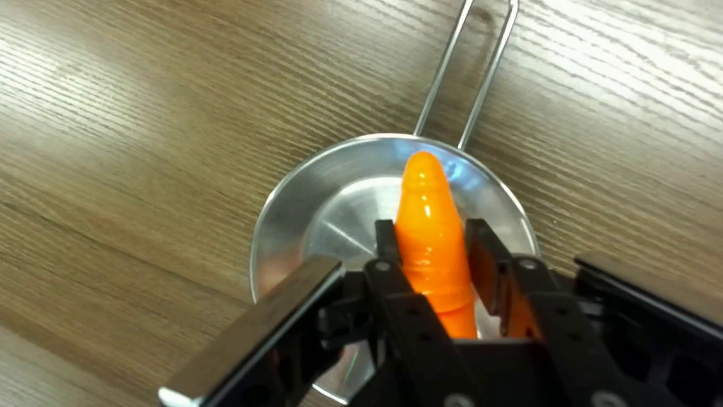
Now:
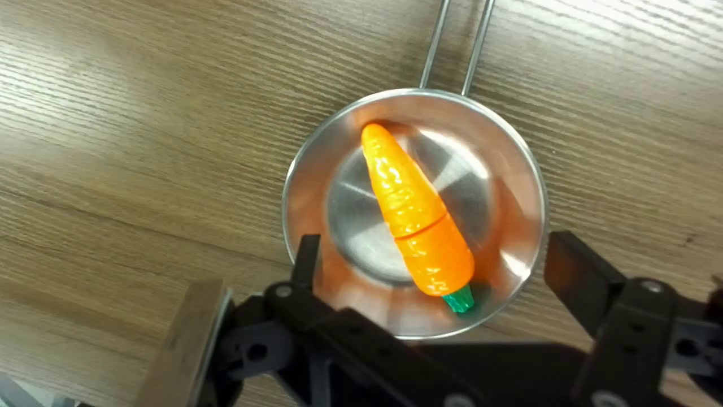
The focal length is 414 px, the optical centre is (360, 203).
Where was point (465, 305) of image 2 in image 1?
hidden
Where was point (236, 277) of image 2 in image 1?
[196, 312]
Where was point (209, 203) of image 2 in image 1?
[179, 229]
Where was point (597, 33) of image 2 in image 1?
[612, 100]
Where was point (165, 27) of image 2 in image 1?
[159, 41]
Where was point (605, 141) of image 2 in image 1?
[613, 216]
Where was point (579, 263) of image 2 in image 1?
on the gripper
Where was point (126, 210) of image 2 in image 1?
[92, 224]
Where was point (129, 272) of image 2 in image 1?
[85, 290]
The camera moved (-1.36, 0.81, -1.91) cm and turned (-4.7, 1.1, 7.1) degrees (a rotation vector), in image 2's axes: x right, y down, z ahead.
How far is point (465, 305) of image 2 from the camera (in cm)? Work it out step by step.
In image 1: hidden, so can't triangulate
Estimated depth ≈ 23.0 cm
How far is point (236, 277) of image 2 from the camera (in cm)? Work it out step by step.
In image 1: (196, 312)
Lens distortion: small
Without the rotation = (196, 312) rotated by (4.7, -1.1, -7.1) degrees = (203, 297)
Shift in x = 203 - 236 = -33 px
Pixels from centre = 203 - 360 = -157 px
Depth = (focal length × move right - pixels from centre × move ahead) / shift = (414 × (-1.36) - (-157) × (-1.91)) / (-33) = (-563.04 - 299.87) / (-33) = -862.91 / (-33) = 26.1 cm
